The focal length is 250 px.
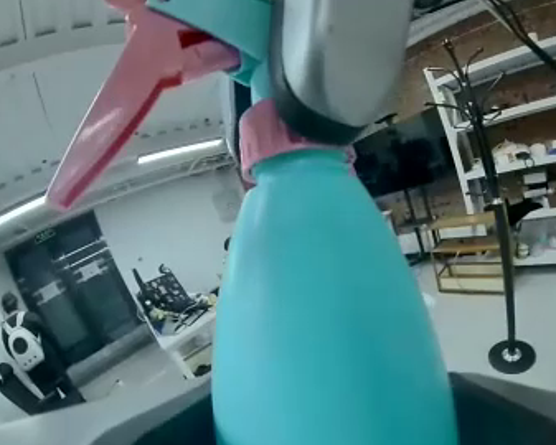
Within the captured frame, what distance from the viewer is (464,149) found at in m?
2.070

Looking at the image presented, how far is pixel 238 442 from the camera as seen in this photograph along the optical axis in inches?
2.49

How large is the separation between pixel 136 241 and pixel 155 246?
1.324 ft

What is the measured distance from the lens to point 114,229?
184.87 inches

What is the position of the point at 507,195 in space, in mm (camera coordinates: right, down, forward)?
(2363, -369, 1940)

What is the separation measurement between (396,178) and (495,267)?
1.538m

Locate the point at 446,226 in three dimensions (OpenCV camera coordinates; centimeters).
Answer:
(162.8, 0.5, 207.8)

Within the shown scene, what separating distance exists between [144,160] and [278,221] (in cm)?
383.4

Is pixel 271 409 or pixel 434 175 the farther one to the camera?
pixel 434 175

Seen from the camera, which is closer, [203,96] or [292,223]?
[292,223]

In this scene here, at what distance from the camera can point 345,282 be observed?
71 mm

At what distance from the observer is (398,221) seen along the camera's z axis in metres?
3.338

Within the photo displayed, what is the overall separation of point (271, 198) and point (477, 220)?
8.332ft

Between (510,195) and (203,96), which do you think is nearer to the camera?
(510,195)

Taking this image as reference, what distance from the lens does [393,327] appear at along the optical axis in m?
0.065

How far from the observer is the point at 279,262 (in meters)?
0.078

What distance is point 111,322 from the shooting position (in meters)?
4.417

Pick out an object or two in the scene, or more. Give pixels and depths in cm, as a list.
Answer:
- bottle [327, 396]: 5.6 cm
